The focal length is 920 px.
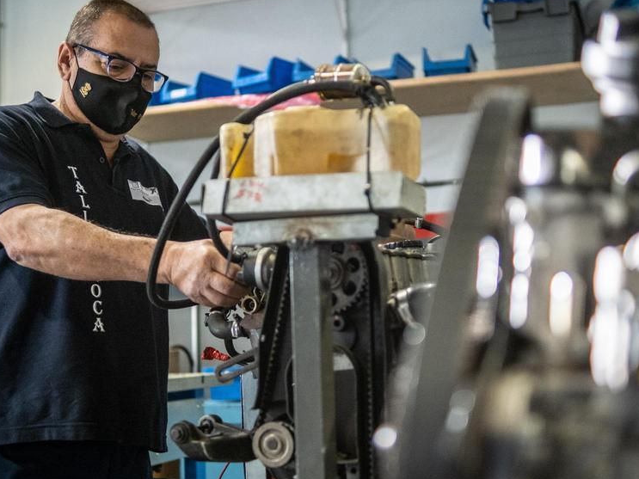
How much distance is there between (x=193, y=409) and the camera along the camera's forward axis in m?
3.26

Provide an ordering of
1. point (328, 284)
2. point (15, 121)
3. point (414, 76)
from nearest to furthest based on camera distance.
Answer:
point (328, 284)
point (15, 121)
point (414, 76)

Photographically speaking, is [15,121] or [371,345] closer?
[371,345]

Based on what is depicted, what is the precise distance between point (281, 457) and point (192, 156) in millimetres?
3577

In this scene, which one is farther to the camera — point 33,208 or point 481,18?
point 481,18

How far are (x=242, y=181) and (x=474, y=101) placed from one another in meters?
2.95

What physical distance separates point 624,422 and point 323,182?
536mm

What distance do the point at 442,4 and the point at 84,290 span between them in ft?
9.41

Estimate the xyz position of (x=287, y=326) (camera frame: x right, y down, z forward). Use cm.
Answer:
(-4, 11, 119)

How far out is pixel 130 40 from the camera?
2067 millimetres

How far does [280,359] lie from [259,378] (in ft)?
0.12

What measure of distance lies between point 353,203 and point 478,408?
48 cm

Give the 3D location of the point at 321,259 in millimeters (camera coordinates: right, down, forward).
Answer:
(2, 23, 1086)

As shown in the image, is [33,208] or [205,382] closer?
[33,208]

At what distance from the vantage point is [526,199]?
0.70 metres

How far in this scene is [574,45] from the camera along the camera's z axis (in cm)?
363

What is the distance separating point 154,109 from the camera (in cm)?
409

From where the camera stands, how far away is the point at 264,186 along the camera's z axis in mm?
1084

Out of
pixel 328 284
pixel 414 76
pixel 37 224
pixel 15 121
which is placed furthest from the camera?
pixel 414 76

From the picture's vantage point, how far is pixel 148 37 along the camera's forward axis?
6.93ft

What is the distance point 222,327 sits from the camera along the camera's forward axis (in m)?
1.48

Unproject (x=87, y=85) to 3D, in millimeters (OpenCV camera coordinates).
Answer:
(-515, -341, 2063)

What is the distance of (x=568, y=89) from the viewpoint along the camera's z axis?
380 cm
